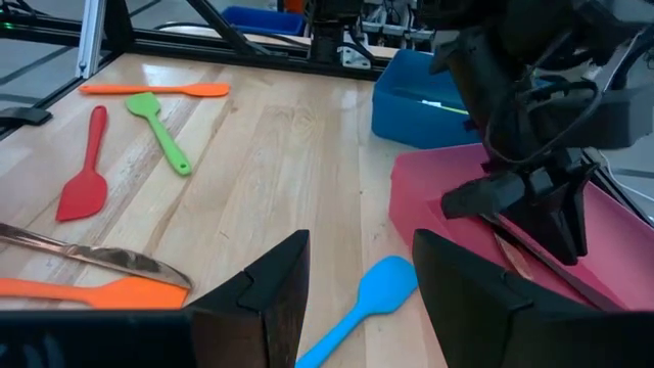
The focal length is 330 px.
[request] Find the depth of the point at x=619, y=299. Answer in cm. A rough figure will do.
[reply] 30
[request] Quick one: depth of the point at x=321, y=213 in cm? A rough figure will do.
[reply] 35
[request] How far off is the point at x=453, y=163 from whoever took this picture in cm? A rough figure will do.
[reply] 35
